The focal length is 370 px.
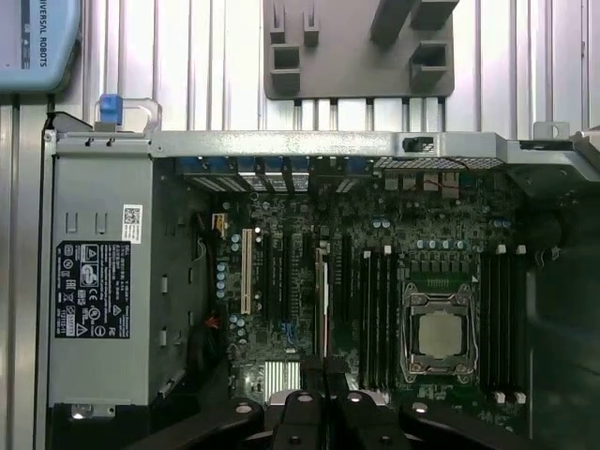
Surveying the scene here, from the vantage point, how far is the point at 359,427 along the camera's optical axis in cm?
9.7

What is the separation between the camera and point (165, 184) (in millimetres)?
265

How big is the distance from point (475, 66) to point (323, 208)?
234mm

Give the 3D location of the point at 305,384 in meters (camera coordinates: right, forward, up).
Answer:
(0.003, 0.139, -0.058)

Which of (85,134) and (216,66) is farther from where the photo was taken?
(216,66)

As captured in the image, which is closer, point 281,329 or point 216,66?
point 281,329

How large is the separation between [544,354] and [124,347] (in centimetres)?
37.3

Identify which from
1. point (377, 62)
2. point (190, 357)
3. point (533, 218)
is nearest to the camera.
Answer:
point (190, 357)

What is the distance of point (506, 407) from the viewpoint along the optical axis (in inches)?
14.92

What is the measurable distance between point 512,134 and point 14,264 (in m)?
0.567

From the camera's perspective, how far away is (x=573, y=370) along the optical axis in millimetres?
315

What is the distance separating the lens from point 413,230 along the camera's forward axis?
387 mm

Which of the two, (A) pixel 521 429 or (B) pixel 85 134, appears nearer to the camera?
(B) pixel 85 134

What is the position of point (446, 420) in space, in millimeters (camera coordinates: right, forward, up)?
(41, 102, -53)

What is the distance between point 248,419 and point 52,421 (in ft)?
0.697

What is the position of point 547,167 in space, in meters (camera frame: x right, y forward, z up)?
(0.193, 0.284, 0.049)

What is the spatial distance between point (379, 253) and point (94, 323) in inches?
10.26

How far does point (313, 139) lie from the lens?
9.39 inches

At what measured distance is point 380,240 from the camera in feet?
1.267

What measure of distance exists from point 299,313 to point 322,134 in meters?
0.208

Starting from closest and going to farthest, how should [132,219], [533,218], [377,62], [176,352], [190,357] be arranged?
1. [132,219]
2. [176,352]
3. [190,357]
4. [533,218]
5. [377,62]

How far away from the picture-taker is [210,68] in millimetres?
414

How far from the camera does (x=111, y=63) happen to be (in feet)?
1.361
